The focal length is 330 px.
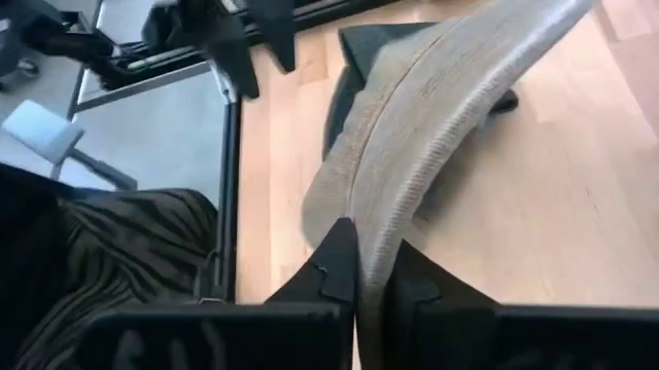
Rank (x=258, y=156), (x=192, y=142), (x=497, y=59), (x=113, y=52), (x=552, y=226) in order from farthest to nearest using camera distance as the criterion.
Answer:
1. (x=192, y=142)
2. (x=113, y=52)
3. (x=258, y=156)
4. (x=552, y=226)
5. (x=497, y=59)

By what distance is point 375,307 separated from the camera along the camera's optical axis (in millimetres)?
78

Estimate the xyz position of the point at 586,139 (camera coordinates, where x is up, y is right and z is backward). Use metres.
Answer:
(0.049, 0.276, -0.354)

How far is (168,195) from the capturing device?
2.247ft

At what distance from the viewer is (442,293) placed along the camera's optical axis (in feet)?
0.20

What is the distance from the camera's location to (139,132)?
1959mm

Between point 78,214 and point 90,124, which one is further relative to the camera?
point 90,124

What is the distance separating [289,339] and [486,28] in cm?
9.0

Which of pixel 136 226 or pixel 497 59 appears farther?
pixel 136 226

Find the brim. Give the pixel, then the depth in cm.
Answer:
[432, 134], 7.4 cm

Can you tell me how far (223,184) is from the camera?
18.65 inches

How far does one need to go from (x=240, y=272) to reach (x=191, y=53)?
406 millimetres

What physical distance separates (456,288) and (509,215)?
333 millimetres

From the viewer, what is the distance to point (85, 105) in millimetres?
2255

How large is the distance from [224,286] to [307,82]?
0.31 m

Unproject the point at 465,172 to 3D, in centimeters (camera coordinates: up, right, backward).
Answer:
(1.5, 15.7, -38.2)

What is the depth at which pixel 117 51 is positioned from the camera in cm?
61.1

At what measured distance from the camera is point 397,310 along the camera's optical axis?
71 mm
